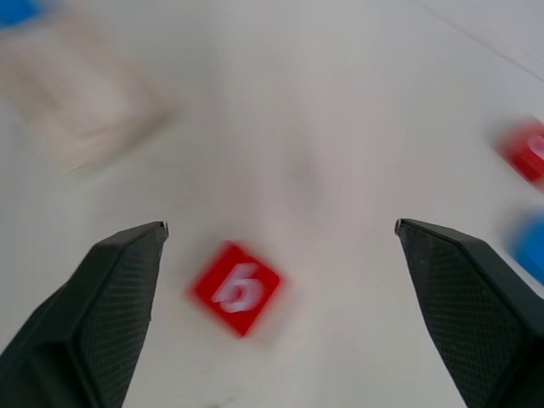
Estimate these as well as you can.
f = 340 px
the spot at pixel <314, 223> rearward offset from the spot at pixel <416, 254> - 7.9 cm
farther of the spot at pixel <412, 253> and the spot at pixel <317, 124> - the spot at pixel <317, 124>
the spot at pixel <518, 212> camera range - 18.6 cm
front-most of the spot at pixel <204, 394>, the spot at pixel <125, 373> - the spot at pixel <125, 373>
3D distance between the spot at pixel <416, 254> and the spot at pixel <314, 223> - 8.1 cm
